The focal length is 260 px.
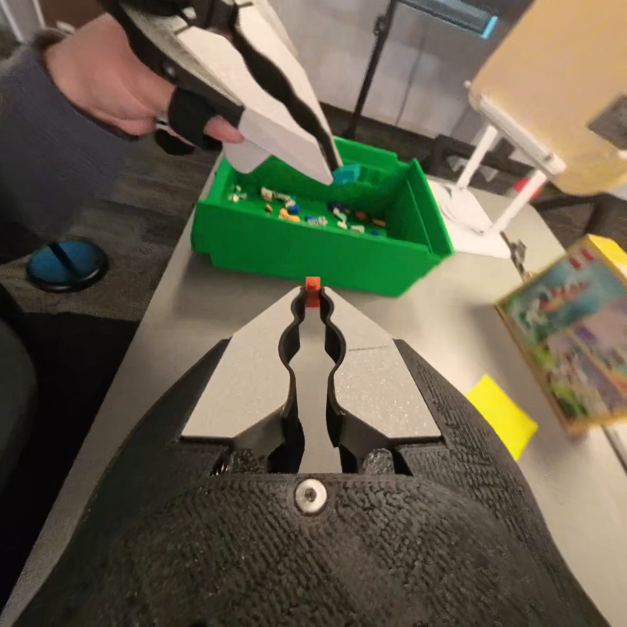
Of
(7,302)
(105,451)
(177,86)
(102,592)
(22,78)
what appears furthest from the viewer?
(7,302)

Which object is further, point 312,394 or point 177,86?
point 312,394

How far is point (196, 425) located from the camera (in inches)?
2.65

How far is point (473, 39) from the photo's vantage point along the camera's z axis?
198.0 centimetres

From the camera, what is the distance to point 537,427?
0.323 metres

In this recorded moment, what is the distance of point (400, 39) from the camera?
1.998m

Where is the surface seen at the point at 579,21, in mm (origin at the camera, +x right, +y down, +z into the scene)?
(377, -414, 373)

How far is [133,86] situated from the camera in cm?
15.5

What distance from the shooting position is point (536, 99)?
1.327 feet

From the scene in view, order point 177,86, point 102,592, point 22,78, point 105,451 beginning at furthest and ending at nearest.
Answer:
1. point 105,451
2. point 22,78
3. point 177,86
4. point 102,592

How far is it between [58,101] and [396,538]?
0.284m

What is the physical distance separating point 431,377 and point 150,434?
79mm

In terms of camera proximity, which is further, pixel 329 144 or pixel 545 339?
pixel 545 339

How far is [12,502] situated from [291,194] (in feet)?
1.626

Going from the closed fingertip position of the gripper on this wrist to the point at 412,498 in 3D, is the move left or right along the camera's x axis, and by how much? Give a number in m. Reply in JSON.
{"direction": "right", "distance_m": 0.019}

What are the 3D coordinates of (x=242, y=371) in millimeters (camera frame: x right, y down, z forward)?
(-22, 18, 83)

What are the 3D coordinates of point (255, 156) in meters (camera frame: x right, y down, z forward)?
(-0.038, -0.104, 0.174)

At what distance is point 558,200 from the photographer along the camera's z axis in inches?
64.87

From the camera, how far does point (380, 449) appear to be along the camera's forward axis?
2.52 inches

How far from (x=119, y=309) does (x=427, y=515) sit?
119.9cm

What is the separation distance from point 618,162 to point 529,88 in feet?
0.647

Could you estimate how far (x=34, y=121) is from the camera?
177 mm

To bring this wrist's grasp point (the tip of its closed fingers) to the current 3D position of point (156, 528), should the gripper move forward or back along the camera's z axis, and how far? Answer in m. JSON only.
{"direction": "back", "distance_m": 0.107}

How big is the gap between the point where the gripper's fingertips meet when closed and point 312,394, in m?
0.159

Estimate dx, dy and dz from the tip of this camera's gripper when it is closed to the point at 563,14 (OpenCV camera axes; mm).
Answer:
(371, -429, 237)

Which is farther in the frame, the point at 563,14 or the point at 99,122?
the point at 563,14

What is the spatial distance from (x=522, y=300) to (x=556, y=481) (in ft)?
0.749
